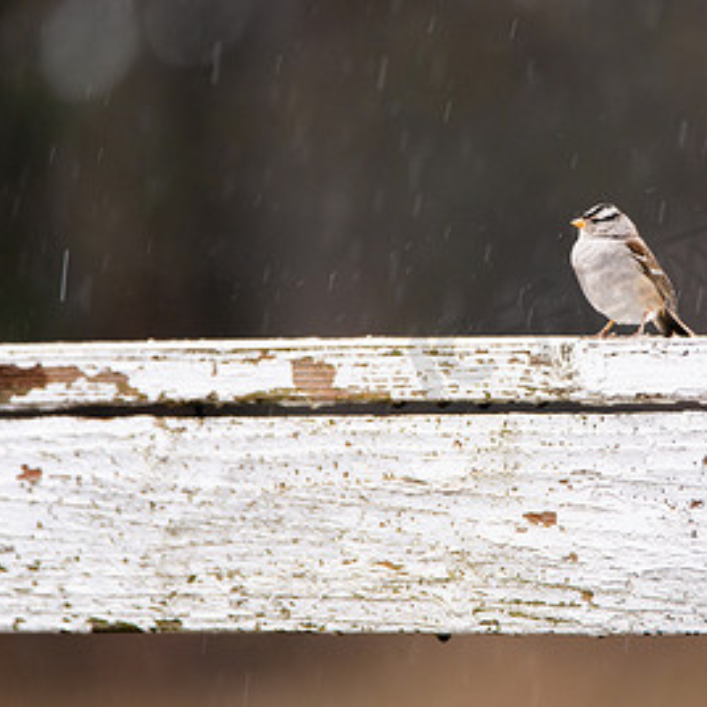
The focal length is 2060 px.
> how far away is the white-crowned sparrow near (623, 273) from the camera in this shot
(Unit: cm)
Approximately 190.7 cm.
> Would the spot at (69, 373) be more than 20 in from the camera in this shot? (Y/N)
Y
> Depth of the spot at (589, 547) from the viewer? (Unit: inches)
Looks like 51.3 in.
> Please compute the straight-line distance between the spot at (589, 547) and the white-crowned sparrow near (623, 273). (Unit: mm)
Around 632 mm, point to point.
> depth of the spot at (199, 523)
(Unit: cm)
The spot at (199, 523) sits about 132.9 cm away.
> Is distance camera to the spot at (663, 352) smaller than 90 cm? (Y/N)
N
